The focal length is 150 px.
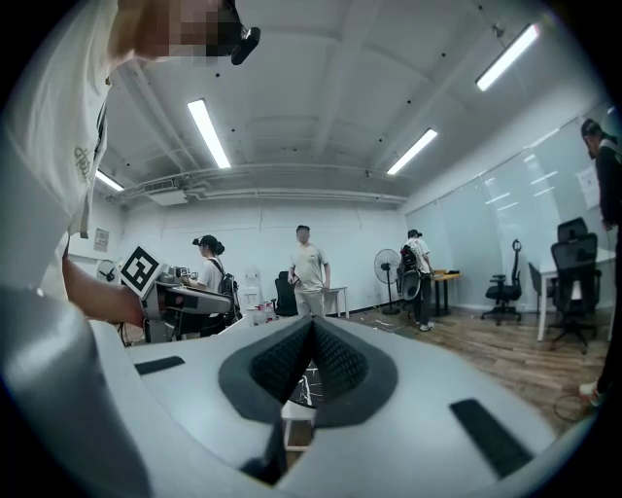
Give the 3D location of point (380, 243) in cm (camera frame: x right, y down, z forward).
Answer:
(174.9, -10.9, 358.7)

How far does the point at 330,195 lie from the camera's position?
3.103 meters

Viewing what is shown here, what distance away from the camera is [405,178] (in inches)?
134.62

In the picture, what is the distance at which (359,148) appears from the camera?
9.740ft

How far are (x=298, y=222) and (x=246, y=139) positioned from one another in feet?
6.802

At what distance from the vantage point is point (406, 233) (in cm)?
360.3

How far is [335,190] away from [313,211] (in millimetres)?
761

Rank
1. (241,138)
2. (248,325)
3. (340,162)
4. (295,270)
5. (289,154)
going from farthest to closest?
1. (340,162)
2. (289,154)
3. (241,138)
4. (295,270)
5. (248,325)

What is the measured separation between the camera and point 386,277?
3001 millimetres

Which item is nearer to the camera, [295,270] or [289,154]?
[295,270]

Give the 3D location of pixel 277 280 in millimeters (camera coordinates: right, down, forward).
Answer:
(-709, 660, 2874)

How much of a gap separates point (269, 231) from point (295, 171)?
60.72 inches

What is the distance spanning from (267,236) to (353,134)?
2.880 meters

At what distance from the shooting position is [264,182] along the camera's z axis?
3.182 meters

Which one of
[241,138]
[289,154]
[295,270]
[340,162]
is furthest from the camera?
[340,162]

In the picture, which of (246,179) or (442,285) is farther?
(246,179)

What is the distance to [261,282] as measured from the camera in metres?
2.968

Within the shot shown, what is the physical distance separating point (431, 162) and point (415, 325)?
3.456m

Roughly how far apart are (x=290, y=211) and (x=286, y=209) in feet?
0.338

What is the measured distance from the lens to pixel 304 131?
2436 millimetres

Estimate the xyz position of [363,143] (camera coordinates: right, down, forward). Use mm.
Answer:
(1159, -2361, 2811)

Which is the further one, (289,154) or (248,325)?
(289,154)

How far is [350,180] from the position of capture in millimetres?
3568
